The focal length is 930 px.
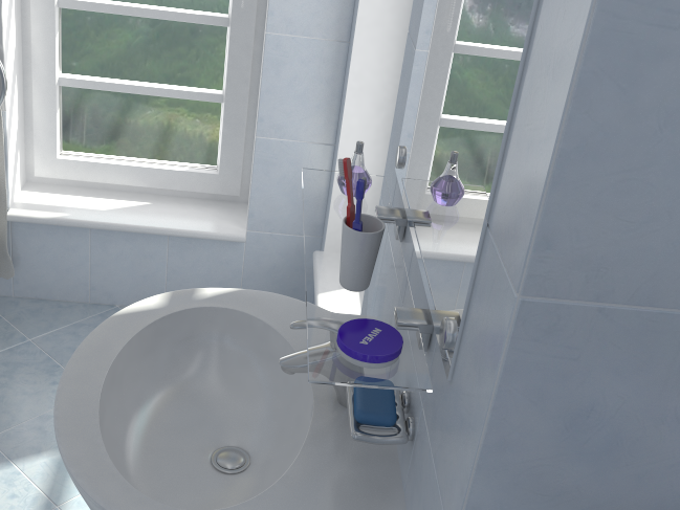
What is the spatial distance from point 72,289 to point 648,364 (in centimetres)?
251

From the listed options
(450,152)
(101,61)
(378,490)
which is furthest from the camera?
(101,61)

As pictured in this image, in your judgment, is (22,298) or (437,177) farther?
(22,298)

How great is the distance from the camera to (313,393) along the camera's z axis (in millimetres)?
1520

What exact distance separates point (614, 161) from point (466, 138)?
323mm

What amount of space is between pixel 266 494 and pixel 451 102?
598 millimetres

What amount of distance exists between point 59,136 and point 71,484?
1.21 metres

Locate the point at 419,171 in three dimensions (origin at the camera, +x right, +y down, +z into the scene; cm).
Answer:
(12, -13, 141)

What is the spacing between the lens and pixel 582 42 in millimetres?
766

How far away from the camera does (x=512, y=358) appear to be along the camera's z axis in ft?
3.00

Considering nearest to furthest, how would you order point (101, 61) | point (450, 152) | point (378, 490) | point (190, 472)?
point (450, 152) < point (378, 490) < point (190, 472) < point (101, 61)

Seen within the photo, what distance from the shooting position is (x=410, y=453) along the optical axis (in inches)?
51.8

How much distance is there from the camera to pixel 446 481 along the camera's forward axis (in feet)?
3.57

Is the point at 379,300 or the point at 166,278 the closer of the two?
the point at 379,300

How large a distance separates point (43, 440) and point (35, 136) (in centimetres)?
105

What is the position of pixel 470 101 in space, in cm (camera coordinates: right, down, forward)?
(16, -19, 112)

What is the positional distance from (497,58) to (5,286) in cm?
249

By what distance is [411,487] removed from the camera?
1.29 m

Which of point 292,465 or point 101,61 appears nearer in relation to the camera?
point 292,465

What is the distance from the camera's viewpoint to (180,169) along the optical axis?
3.15m

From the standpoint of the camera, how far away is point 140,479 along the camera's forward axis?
1458 mm

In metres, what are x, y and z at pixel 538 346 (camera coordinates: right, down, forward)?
(0.19, 0.09, 0.91)

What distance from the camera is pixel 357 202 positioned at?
120 cm
